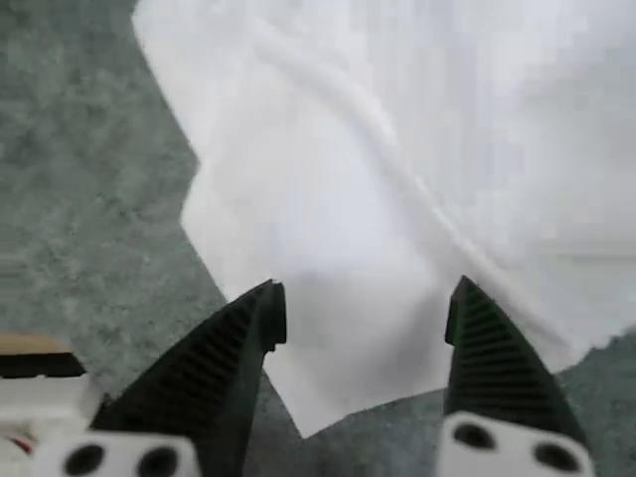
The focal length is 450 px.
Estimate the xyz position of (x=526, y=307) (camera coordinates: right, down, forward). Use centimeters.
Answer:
(6.8, 2.4, 14.5)

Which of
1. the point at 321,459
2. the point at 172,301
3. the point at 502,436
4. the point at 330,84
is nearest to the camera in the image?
the point at 502,436

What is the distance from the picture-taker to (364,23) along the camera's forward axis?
11.1 cm

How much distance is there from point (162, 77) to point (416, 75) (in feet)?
0.212

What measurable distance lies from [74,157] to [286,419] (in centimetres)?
11.2

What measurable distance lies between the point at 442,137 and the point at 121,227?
0.094m

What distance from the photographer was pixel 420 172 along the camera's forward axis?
0.126 metres

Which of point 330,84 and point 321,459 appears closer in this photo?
point 330,84

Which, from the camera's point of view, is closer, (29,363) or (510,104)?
(510,104)

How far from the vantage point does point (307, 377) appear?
0.156 m

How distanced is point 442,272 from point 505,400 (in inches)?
2.33

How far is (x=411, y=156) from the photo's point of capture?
12.4 centimetres

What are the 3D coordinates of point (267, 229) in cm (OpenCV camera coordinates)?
(-1.3, -0.1, 13.3)

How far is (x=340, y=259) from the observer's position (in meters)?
0.137

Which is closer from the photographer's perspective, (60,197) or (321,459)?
(60,197)

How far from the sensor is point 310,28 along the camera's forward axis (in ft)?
0.365

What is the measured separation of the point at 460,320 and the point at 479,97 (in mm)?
57

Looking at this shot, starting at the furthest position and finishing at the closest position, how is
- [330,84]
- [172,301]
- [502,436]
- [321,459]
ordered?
1. [321,459]
2. [172,301]
3. [330,84]
4. [502,436]

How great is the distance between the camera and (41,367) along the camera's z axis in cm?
15.1

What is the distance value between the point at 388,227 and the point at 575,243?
0.186ft

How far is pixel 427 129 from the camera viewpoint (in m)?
0.121

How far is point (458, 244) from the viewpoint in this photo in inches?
5.32

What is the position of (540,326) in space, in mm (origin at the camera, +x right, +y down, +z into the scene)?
(74, 31, 148)
